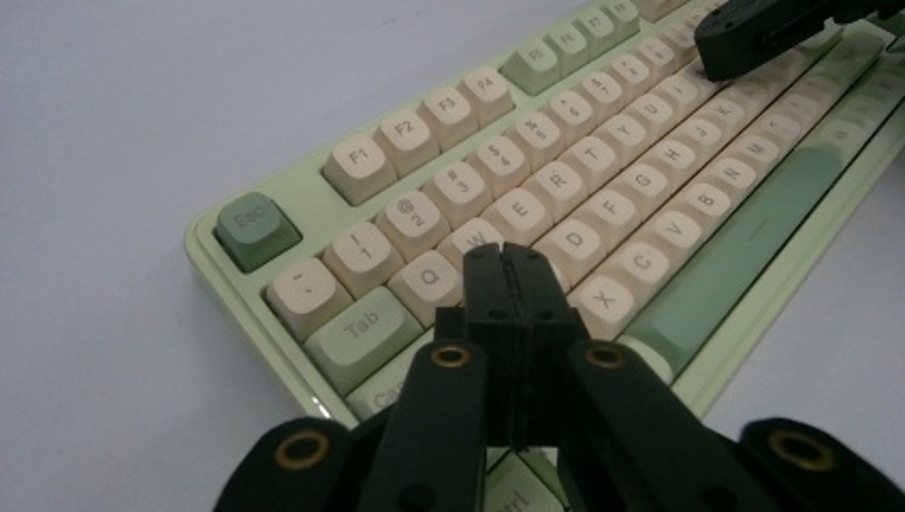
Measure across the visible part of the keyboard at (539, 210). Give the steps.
Physical size ≈ 23.4 cm
Endpoints: (192, 223), (861, 199)
Size in pixels = sqrt((861 - 192)^2 + (223 - 199)^2) = 669 px
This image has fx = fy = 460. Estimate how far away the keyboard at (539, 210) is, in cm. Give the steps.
Depth = focal length * physical size / size in pixels = 460 * 23.4 / 669 = 16.1 cm
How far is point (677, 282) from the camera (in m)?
0.141
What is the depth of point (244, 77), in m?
0.225
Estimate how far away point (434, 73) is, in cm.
23.3
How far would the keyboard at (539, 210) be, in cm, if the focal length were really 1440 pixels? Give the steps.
Depth = focal length * physical size / size in pixels = 1440 * 23.4 / 669 = 50.4 cm
